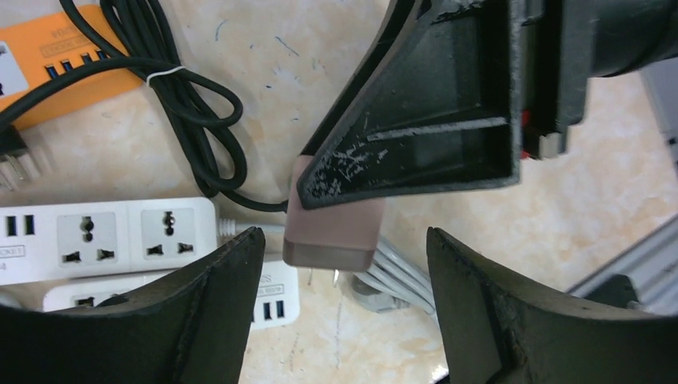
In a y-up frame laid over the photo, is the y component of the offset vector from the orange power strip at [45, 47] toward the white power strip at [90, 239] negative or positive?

negative

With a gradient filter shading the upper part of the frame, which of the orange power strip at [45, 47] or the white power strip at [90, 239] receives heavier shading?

the orange power strip

